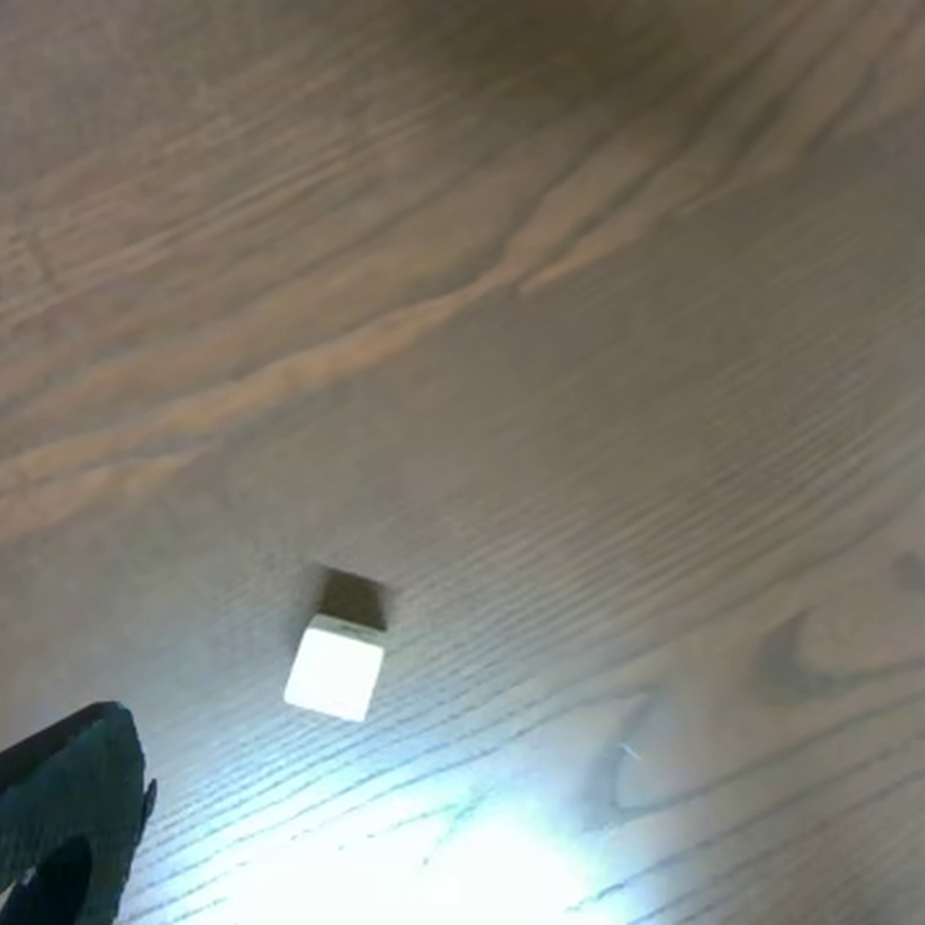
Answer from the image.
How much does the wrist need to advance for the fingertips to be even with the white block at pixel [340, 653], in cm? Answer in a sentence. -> Ignoring sideways offset, the white block at pixel [340, 653] is ahead of the fingertips along the gripper's pointing direction by 18.4cm.
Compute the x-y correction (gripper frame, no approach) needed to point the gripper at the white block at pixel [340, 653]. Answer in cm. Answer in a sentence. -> In the gripper frame, pointing the fingers straight at the white block at pixel [340, 653] calls for a shift of 7.5cm left and 12.7cm down.
